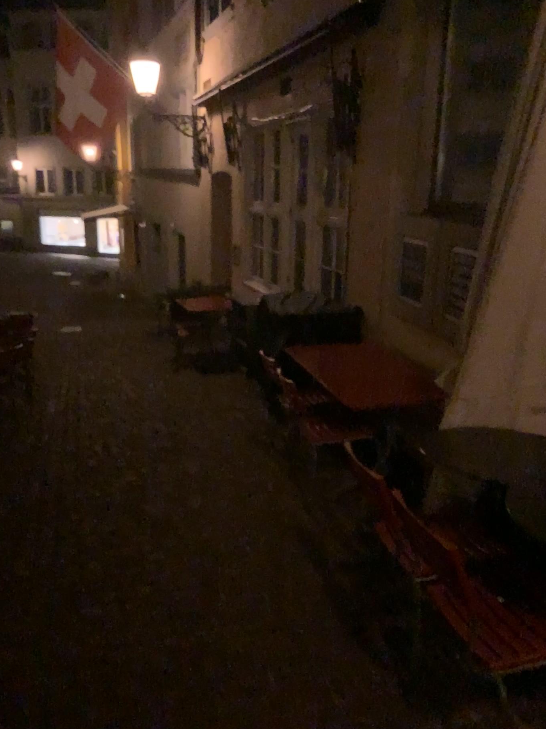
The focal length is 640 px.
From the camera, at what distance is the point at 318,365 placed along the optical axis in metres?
4.35

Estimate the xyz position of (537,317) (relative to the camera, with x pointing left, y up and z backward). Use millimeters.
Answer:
(-1115, 196, -2713)

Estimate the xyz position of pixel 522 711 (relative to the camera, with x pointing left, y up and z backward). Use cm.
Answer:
(-79, -110, -204)

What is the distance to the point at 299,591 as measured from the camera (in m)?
2.85

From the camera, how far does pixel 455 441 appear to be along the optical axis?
250 cm

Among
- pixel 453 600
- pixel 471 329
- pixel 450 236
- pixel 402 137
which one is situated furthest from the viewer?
pixel 402 137

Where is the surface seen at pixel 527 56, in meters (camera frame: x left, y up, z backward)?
(-1.06, 1.28, -2.67)

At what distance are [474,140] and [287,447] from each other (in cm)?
236

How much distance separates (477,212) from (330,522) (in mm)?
2018

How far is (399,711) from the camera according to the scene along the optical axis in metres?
2.12

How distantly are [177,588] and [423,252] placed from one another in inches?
104

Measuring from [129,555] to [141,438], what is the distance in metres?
1.84

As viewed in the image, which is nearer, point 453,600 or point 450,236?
point 453,600

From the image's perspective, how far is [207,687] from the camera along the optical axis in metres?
2.26

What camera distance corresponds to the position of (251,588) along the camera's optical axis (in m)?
2.89

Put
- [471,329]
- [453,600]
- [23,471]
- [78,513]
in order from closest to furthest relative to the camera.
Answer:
1. [453,600]
2. [471,329]
3. [78,513]
4. [23,471]

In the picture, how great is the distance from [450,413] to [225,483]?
71.4 inches

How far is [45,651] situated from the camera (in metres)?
2.50

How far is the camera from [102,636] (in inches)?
102

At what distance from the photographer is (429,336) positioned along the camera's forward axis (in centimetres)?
425

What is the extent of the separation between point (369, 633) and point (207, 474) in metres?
1.94

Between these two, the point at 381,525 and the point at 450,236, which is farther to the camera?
the point at 450,236

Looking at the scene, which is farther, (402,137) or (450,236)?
(402,137)
